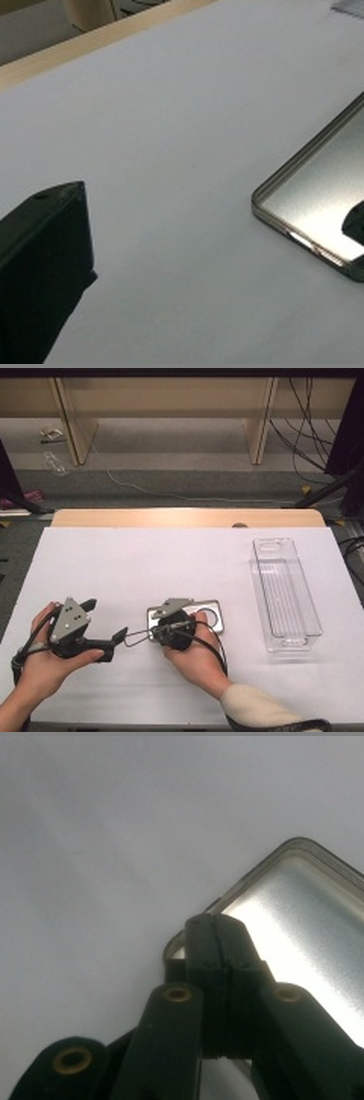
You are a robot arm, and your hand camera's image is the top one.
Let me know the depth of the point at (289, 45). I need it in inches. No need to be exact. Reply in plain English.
From the viewpoint of this photo, the point at (289, 45) is 15 in away.
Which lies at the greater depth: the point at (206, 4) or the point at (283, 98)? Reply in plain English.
In this photo, of the point at (206, 4) and the point at (283, 98), the more distant one is the point at (206, 4).
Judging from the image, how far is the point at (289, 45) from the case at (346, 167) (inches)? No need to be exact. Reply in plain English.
The estimated distance from the case at (346, 167) to the point at (289, 45) is 7 in.
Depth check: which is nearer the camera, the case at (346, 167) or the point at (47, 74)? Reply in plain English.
Comparing the case at (346, 167) and the point at (47, 74), the smaller distance from the camera belongs to the case at (346, 167).
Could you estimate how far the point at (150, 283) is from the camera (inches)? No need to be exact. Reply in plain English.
The picture puts the point at (150, 283) at a depth of 8 in.
